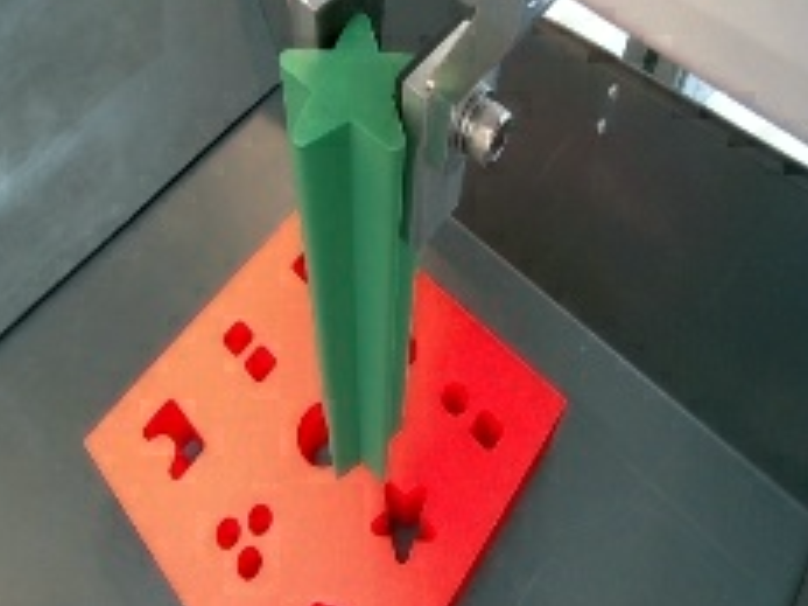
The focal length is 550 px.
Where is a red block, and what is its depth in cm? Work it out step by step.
Location: (215, 457)
Edge pixels: (169, 349), (454, 598)
Apparent size = √((454 − 169)² + (598 − 349)²) = 378 px
True size ≈ 23.0 cm
Depth = focal length × true size / apparent size = 550 × 23.0 / 378 = 33.5 cm
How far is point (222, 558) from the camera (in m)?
0.327
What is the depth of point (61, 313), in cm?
47.6
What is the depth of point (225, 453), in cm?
35.7
